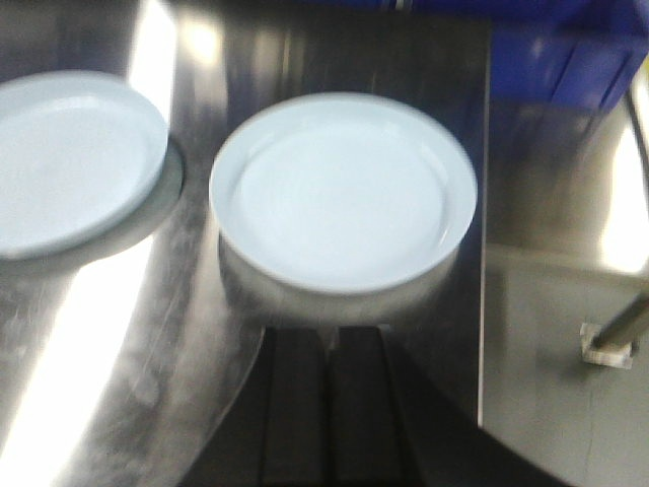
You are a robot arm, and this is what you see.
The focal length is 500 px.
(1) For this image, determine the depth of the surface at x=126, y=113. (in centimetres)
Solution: Roughly 41.8 cm.
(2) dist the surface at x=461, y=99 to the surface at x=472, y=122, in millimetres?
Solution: Roughly 28 mm.
